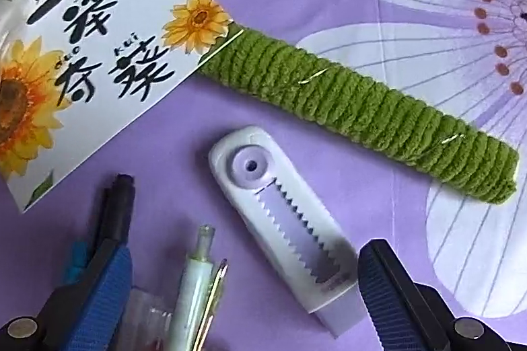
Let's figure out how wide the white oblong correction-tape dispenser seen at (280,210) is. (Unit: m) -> 0.024 m
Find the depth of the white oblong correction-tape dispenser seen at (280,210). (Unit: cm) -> 13.2 cm
